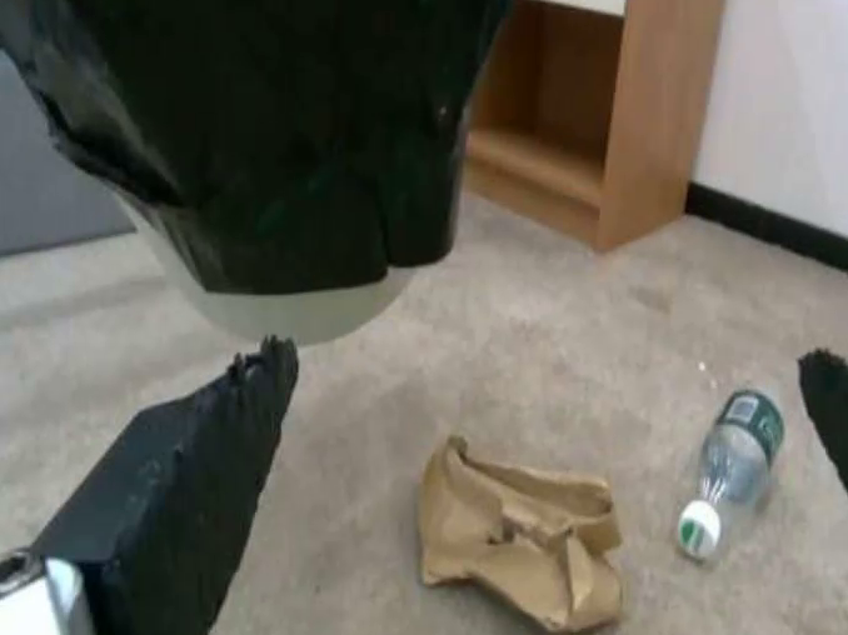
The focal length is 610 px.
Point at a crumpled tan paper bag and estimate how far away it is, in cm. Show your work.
Position in the image: (517, 534)
Edge pixels: (417, 508), (619, 569)
Apparent size = √((619 - 417)² + (569 - 508)²) = 211 px
Physical size ≈ 15.8 cm
Distance from the camera = focal length × physical size / apparent size = 610 × 15.8 / 211 = 45.7 cm
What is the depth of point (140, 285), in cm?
74.5
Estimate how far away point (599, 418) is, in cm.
64.9
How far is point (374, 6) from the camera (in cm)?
20.0
